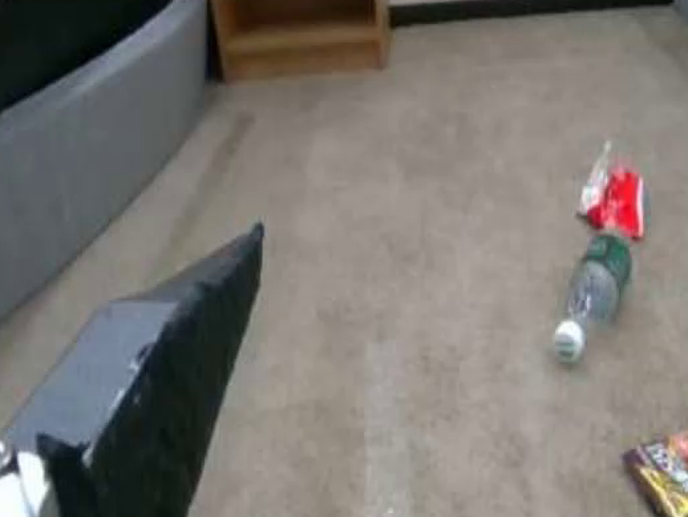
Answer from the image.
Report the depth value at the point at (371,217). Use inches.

40.6 in

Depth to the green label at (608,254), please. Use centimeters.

73.2 cm

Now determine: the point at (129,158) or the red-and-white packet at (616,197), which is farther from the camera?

The point at (129,158)

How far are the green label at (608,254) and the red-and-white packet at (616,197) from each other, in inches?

8.9 in

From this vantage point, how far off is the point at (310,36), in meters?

1.629 m

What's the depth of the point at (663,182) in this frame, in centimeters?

97.5 cm

